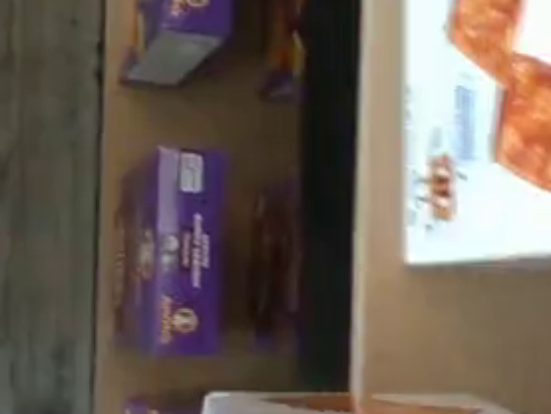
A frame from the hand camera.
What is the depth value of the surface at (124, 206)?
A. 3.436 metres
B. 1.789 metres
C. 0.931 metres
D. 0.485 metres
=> C
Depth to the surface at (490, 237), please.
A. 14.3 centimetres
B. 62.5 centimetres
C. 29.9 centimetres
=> C
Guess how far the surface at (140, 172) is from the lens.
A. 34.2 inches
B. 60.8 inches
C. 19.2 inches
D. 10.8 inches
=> A
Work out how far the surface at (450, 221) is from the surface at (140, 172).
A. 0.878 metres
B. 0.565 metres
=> B
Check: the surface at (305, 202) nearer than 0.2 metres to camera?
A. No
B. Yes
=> A
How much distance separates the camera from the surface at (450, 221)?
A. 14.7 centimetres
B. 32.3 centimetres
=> B
